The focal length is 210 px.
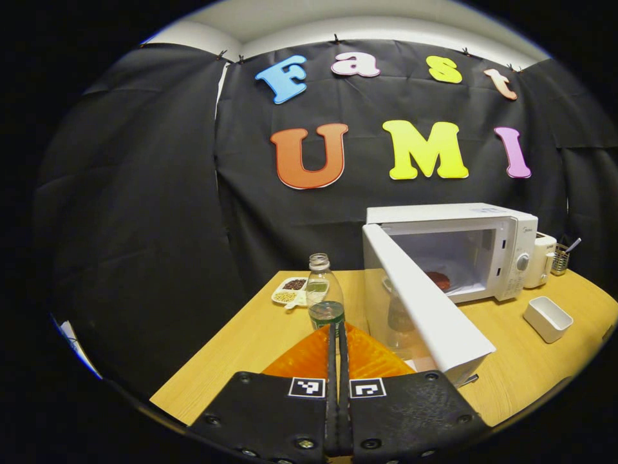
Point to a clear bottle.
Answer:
[324, 294]

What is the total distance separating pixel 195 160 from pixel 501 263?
102.6cm

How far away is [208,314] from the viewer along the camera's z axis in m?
0.714

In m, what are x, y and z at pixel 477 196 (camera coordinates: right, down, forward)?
(0.678, -0.170, 0.617)

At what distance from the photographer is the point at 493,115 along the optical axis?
501 mm

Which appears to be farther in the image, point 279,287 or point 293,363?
point 279,287

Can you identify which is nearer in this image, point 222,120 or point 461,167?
point 461,167

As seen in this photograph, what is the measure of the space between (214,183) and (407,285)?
0.816 metres

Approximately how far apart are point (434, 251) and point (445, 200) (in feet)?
1.016

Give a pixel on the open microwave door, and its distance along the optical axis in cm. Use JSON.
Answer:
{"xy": [432, 309], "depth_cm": 11.1}

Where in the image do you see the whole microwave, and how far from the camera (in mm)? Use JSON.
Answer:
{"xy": [455, 251], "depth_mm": 489}

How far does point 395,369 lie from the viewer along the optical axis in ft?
0.242

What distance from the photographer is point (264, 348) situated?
13.52 inches

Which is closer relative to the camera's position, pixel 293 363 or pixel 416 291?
pixel 293 363

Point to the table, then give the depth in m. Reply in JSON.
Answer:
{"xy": [242, 348], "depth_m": 0.345}

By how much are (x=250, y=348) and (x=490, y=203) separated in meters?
0.999

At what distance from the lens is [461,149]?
61.3 cm

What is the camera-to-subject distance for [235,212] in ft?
2.698

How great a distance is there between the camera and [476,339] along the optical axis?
0.071 metres

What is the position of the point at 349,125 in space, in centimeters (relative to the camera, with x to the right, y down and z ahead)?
(14.3, -48.3, 70.6)

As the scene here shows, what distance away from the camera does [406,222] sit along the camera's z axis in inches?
13.19
